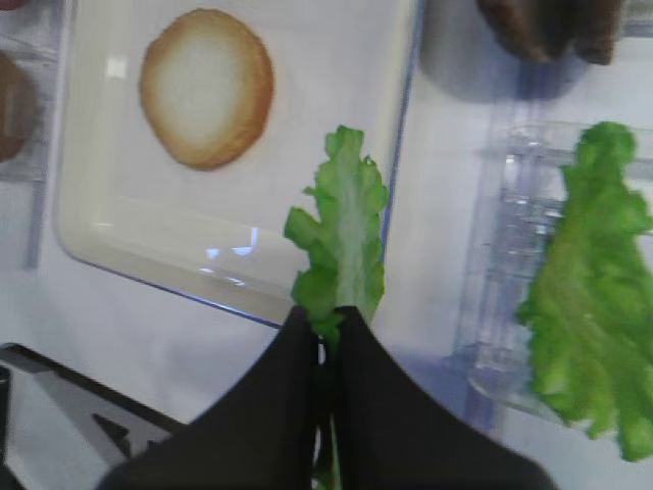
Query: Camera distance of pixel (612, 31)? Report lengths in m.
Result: 0.166 m
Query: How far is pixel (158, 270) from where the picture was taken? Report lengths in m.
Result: 0.339 m
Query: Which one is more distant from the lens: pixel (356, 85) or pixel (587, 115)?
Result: pixel (356, 85)
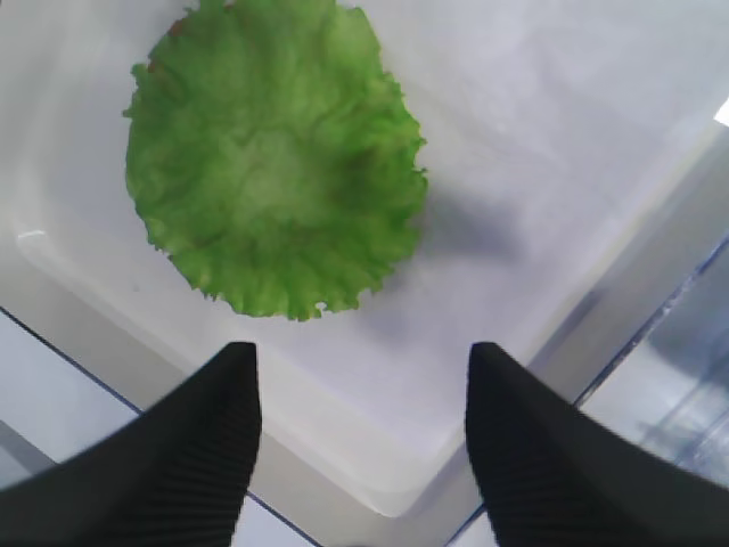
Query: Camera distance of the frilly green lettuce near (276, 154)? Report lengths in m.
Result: 0.195 m
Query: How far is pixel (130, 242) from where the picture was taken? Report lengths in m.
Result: 0.246 m
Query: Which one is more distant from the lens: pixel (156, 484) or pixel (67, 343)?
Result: pixel (67, 343)
